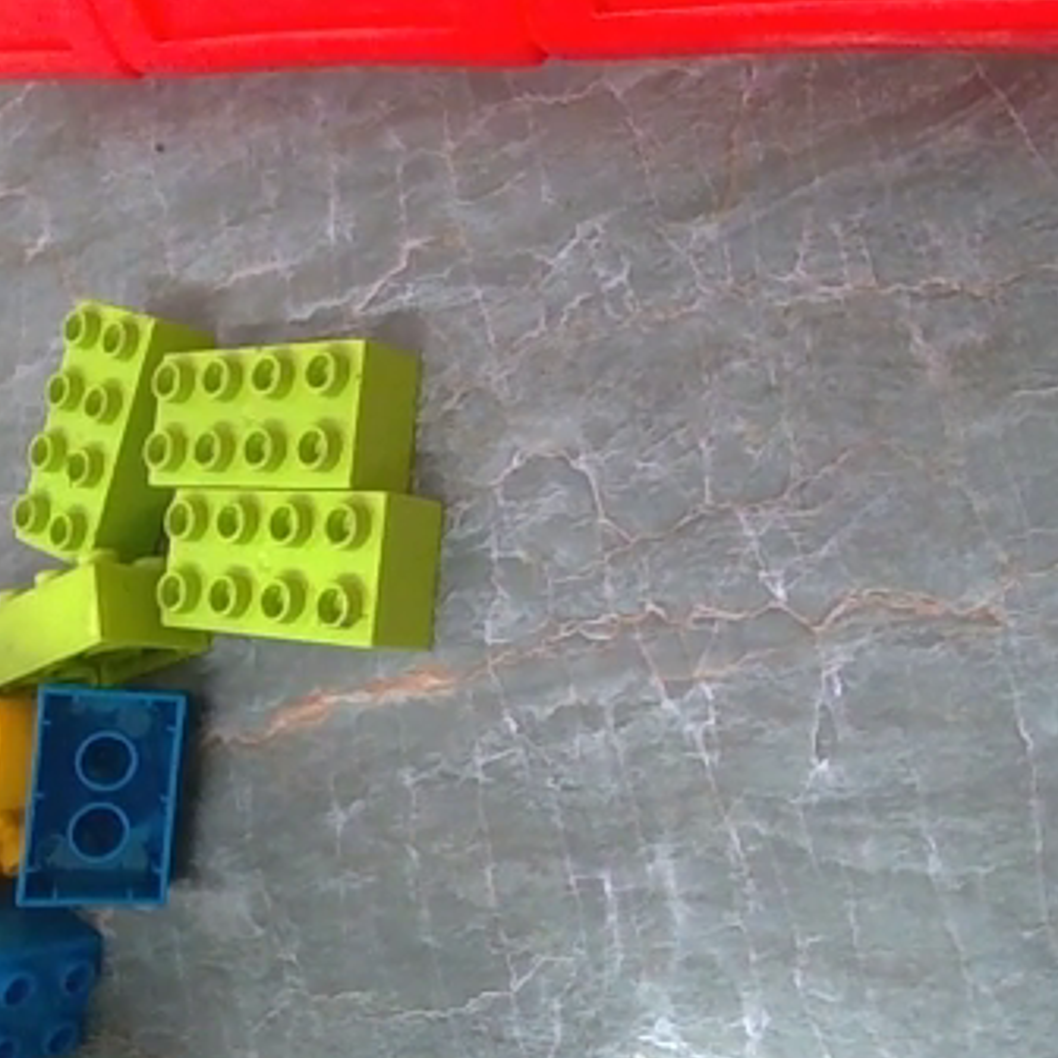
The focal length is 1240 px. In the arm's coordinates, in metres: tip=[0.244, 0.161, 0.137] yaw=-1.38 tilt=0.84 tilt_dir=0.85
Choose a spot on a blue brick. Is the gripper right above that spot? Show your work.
Blue brick: at (111, 744)
Going straight down, the gripper lands at: (998, 852)
Gap right in the image ≈ -0.188 m
Gap up in the image ≈ 0.016 m
Image right, in the arm's axes = (cos(yaw), sin(yaw)) = (cos(-1.38), sin(-1.38)) = (0.190, -0.982)
Image up, in the arm's axes = (-sin(yaw), cos(yaw)) = (0.982, 0.190)
Move = gap right * image right + gap up * image up = -0.188 * (0.190, -0.982) + 0.016 * (0.982, 0.190) = (-0.020, 0.188) m
Goal = tip + move = (0.244, 0.161) + (-0.020, 0.188) = (0.224, 0.349) m
Length of the move = sqrt((-0.020)^2 + 0.188^2) = 0.189 m
Lined up (within 0.02 m)? 0.189 >= 0.02, so no
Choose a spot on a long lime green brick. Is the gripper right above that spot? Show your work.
Long lime green brick: at (300, 565)
Going straight down, the gripper lands at: (998, 852)
Gap right in the image ≈ -0.131 m
Gap up in the image ≈ 0.053 m
Image right, in the arm's axes = (cos(yaw), sin(yaw)) = (cos(-1.38), sin(-1.38)) = (0.190, -0.982)
Image up, in the arm's axes = (-sin(yaw), cos(yaw)) = (0.982, 0.190)
Move = gap right * image right + gap up * image up = -0.131 * (0.190, -0.982) + 0.053 * (0.982, 0.190) = (0.027, 0.139) m
Goal = tip + move = (0.244, 0.161) + (0.027, 0.139) = (0.271, 0.300) m
Length of the move = sqrt(0.027^2 + 0.139^2) = 0.142 m
Lined up (within 0.02 m)? 0.142 >= 0.02, so no
